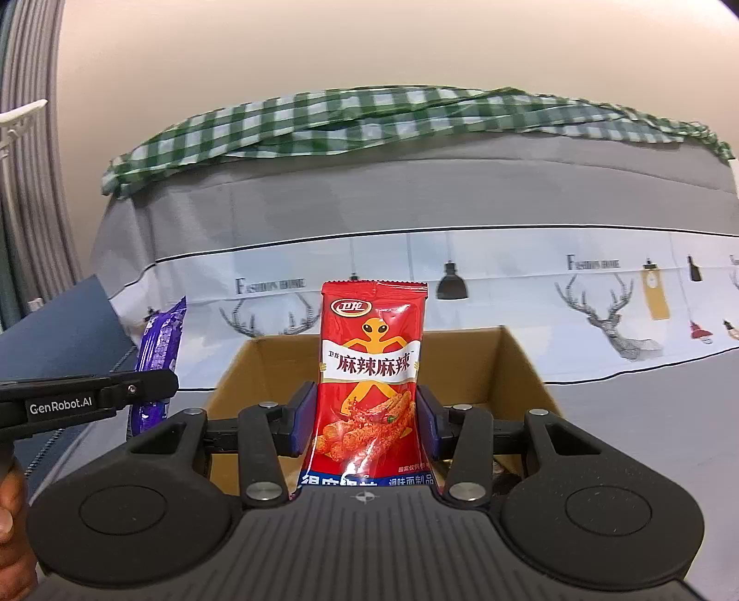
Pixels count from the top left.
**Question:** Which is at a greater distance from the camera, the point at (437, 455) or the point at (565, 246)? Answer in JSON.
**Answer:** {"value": "point at (565, 246)"}

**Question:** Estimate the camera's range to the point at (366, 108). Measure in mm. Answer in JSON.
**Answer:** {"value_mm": 543}

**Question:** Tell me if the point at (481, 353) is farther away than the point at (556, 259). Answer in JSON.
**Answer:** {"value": false}

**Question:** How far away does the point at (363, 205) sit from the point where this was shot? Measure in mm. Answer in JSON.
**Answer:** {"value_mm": 579}

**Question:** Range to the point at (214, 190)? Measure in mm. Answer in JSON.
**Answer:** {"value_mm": 574}

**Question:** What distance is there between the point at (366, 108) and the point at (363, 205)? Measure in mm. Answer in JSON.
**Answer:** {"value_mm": 183}

